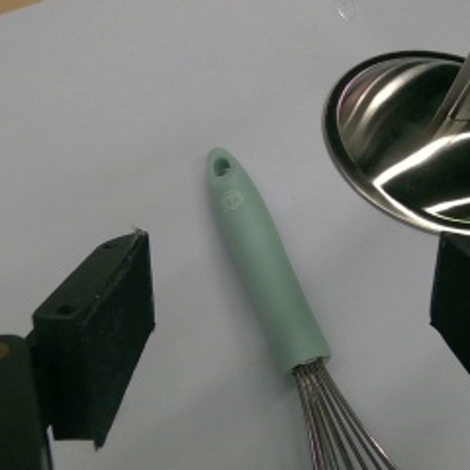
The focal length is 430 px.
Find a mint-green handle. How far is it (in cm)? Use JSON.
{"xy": [241, 212], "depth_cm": 20.2}
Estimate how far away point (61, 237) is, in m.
0.217
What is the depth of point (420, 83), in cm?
27.1
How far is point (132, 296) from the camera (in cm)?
8.7
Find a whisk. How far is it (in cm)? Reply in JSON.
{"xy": [345, 447], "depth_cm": 16.4}
